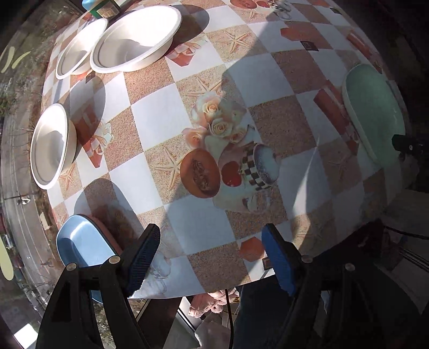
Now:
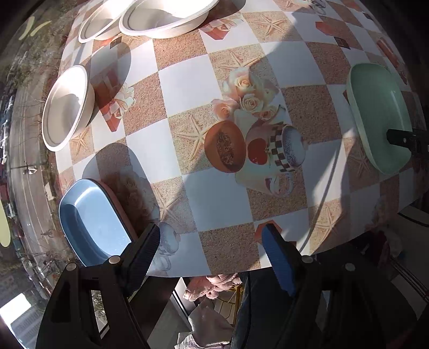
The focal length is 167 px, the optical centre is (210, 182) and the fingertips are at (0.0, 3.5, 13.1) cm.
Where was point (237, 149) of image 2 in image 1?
[211, 175]
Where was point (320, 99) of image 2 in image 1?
[290, 111]
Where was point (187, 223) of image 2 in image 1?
[175, 248]
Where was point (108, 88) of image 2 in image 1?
[88, 125]
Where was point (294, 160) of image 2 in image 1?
[268, 177]
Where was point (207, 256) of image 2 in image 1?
[199, 276]
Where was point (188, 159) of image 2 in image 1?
[167, 189]
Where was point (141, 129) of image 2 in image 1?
[122, 164]
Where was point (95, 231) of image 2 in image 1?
[92, 259]
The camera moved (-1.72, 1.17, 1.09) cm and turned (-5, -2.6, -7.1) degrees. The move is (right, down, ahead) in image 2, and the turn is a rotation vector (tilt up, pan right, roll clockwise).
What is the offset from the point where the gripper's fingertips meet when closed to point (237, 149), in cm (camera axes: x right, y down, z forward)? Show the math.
In image 1: (211, 175)
Lens distortion: small
With the camera's turn undone = (211, 175) rotated by (5, 2.6, 7.1) degrees = (220, 161)
Parallax in x = 220 - 237 = -17 px
Pixels from centre = 220 - 210 = 10 px
Depth = (focal length × move right - pixels from centre × move ahead) / parallax = (167 × (-1.72) - 10 × 1.09) / (-17) = (-287.24 - 10.9) / (-17) = -298.14 / (-17) = 17.5 cm
Right of the camera = (x - centre x) × depth / focal length = (237 - 210) × 17.5 / 167 = 2.8 cm
Down from the camera = (y - centre y) × depth / focal length = (149 - 182) × 17.5 / 167 = -3.5 cm
From the fingertips = (right, down, depth) - fingertips = (2.8, -3.5, 17.5) - (0.0, 3.5, 13.1) = (2.8, -7.0, 4.4) cm
Is that point where the fingertips would close? no
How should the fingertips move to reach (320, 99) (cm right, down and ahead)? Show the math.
In image 1: (290, 111)
Lens distortion: too large to triangulate
Depth ≈ 14.7 cm
Right of the camera ≈ 13.1 cm
Down from the camera ≈ -9.8 cm
From the fingertips = (right, down, depth) - fingertips = (13.1, -9.8, 14.7) - (0.0, 3.5, 13.1) = (13.1, -13.3, 1.6) cm
Is that point where the fingertips would close? no
